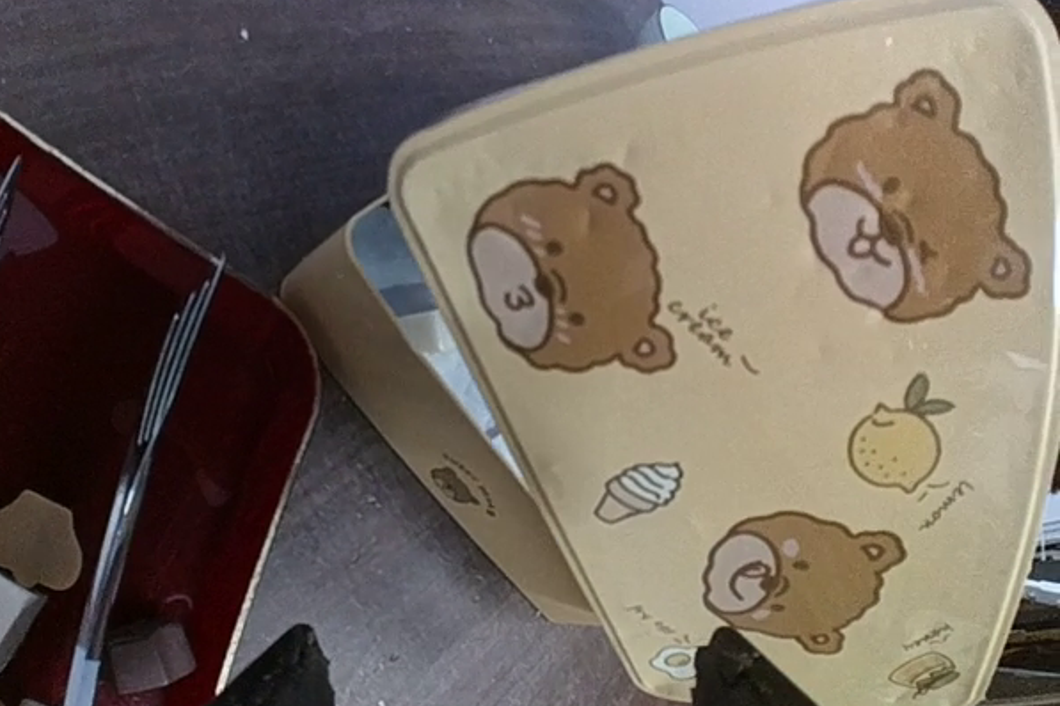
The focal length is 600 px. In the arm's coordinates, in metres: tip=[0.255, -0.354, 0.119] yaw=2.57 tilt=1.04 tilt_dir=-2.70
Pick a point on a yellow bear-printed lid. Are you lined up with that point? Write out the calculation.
Yellow bear-printed lid: at (737, 263)
Where the gripper would land if it went straight down: (278, 616)
Offset right in the image: about 0.006 m
Offset up in the image: about 0.061 m
Image right, in the arm's axes = (cos(yaw), sin(yaw)) = (cos(2.57), sin(2.57)) = (-0.841, 0.541)
Image up, in the arm's axes = (-sin(yaw), cos(yaw)) = (-0.541, -0.841)
Move = offset right * image right + offset up * image up = 0.006 * (-0.841, 0.541) + 0.061 * (-0.541, -0.841) = (-0.038, -0.048) m
Target = tip + move = (0.255, -0.354) + (-0.038, -0.048) = (0.217, -0.402) m
Distance to move = sqrt((-0.038)^2 + (-0.048)^2) = 0.061 m
Lined up (within 0.02 m)? 0.061 >= 0.02, so no
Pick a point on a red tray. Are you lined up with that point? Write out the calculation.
Red tray: at (91, 277)
Where the gripper would land if it went straight down: (278, 616)
Offset right in the image: about -0.080 m
Offset up in the image: about 0.091 m
Image right, in the arm's axes = (cos(yaw), sin(yaw)) = (cos(2.57), sin(2.57)) = (-0.841, 0.541)
Image up, in the arm's axes = (-sin(yaw), cos(yaw)) = (-0.541, -0.841)
Move = offset right * image right + offset up * image up = -0.080 * (-0.841, 0.541) + 0.091 * (-0.541, -0.841) = (0.018, -0.120) m
Target = tip + move = (0.255, -0.354) + (0.018, -0.120) = (0.273, -0.474) m
Distance to move = sqrt(0.018^2 + (-0.120)^2) = 0.121 m
Lined up (within 0.02 m)? 0.121 >= 0.02, so no
